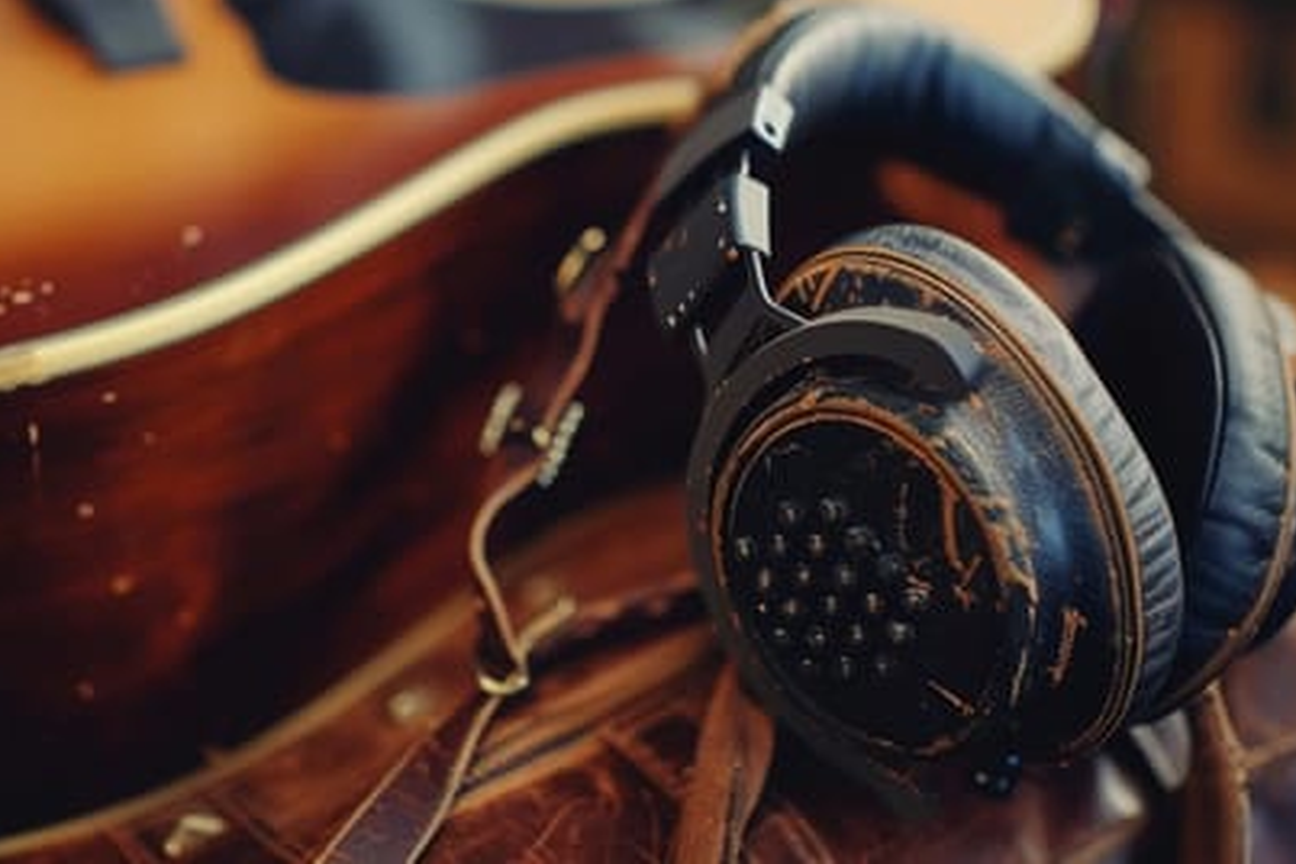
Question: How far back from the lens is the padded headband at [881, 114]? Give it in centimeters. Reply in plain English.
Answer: The padded headband at [881, 114] is at a depth of 71.0 centimeters.

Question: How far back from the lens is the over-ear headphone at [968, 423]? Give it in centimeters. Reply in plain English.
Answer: The over-ear headphone at [968, 423] is at a depth of 58.1 centimeters.

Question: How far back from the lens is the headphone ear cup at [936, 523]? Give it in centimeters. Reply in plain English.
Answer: The headphone ear cup at [936, 523] is at a depth of 58.6 centimeters.

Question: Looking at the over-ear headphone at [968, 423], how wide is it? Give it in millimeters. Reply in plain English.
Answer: The width across the over-ear headphone at [968, 423] works out to 181 millimeters.

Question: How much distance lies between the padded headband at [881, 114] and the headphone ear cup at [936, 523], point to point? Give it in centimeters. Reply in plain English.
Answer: The straight-line distance between the padded headband at [881, 114] and the headphone ear cup at [936, 523] is 15.9 centimeters.

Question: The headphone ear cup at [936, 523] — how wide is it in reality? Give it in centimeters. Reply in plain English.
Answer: The real width of the headphone ear cup at [936, 523] is roughly 10.2 centimeters.

